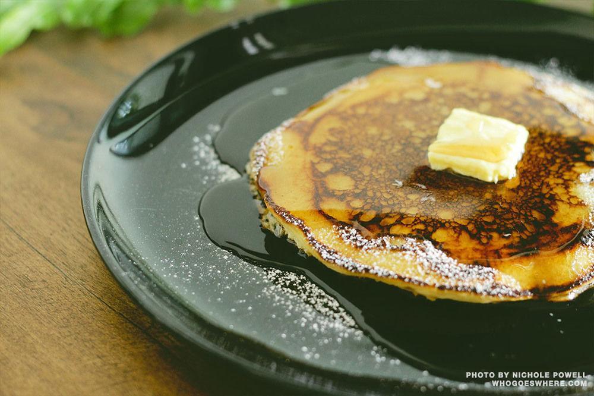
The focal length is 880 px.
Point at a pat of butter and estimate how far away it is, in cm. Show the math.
Position in the image: (478, 146)
Edge pixels: (432, 144), (523, 148)
Size in pixels = √((523 − 432)² + (148 − 144)²) = 91 px
True size ≈ 3.0 cm
Depth = focal length × true size / size in pixels = 880 × 3.0 / 91 = 29.0 cm
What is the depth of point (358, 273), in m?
0.26
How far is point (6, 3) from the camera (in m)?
0.38
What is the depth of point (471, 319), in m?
0.26
